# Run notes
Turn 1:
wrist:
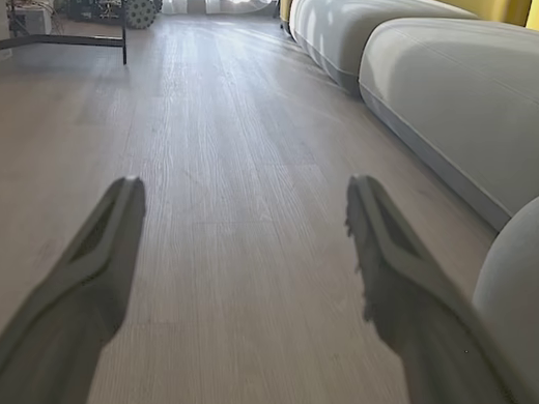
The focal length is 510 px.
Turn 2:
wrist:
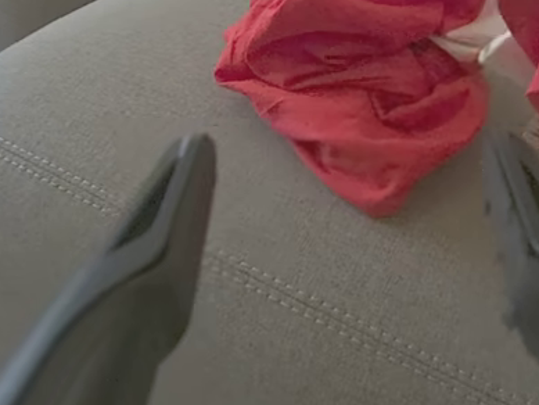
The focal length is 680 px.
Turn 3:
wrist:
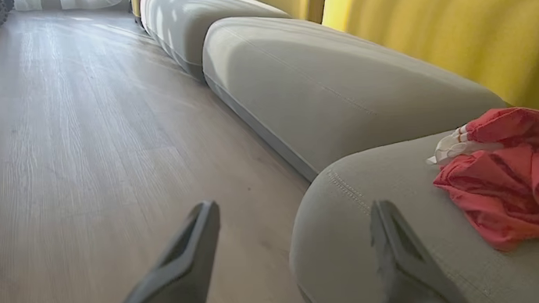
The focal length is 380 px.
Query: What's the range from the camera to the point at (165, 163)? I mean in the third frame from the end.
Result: ~1.36 meters
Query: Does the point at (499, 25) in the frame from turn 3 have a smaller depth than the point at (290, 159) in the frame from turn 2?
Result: no
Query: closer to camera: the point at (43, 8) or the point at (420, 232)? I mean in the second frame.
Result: the point at (420, 232)
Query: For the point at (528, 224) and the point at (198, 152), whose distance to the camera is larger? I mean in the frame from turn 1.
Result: the point at (198, 152)
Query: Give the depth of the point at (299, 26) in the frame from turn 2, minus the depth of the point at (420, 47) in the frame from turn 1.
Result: -1.03 meters
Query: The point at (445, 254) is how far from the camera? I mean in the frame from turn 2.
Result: ~0.35 meters
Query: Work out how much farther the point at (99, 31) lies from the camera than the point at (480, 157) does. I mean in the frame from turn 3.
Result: ~2.25 meters
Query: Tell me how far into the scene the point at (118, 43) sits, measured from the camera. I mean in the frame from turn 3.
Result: ~2.46 meters
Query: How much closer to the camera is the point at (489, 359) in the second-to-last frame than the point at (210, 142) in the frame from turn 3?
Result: 1.05 meters
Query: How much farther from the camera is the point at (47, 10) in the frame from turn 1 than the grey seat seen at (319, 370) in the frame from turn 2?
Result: 2.18 meters
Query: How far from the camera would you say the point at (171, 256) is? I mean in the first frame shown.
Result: ~1.01 meters
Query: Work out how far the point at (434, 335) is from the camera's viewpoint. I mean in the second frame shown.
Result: ~0.33 meters
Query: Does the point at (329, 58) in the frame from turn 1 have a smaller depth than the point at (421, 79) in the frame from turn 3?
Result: no
